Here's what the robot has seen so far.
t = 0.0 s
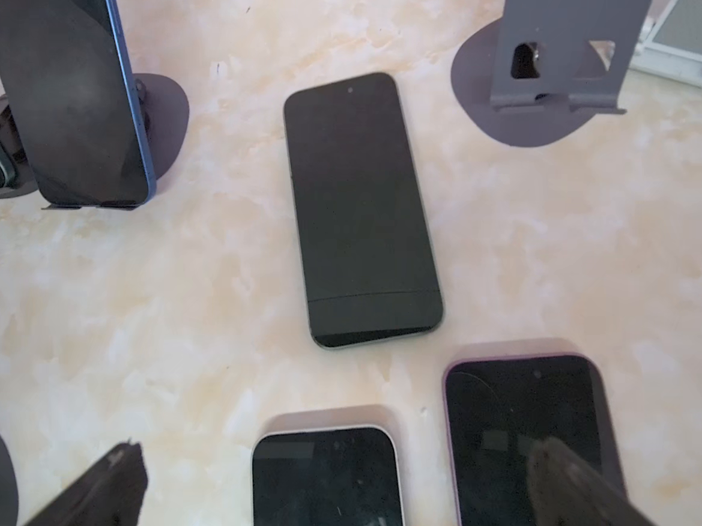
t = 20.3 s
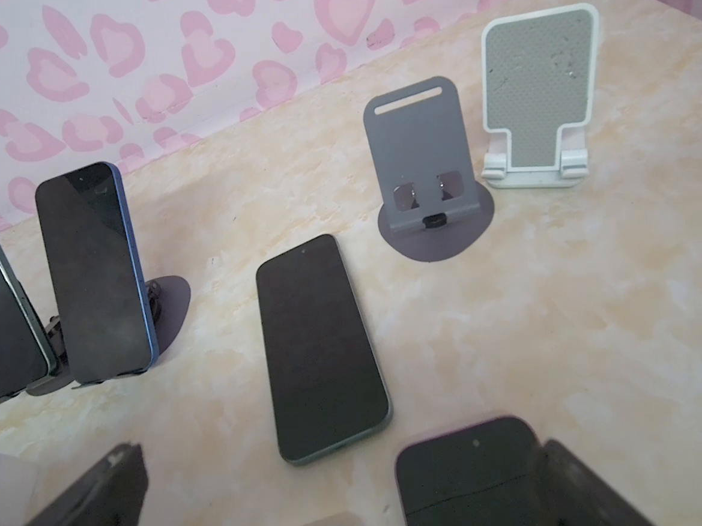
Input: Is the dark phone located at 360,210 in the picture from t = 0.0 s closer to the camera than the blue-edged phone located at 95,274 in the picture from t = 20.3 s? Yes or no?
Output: yes
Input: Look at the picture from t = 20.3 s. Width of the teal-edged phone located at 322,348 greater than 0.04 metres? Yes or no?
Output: yes
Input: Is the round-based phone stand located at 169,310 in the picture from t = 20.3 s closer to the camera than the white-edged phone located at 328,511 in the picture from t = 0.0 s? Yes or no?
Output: no
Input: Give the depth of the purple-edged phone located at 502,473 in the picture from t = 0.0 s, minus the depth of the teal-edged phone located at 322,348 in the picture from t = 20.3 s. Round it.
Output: -0.08 metres
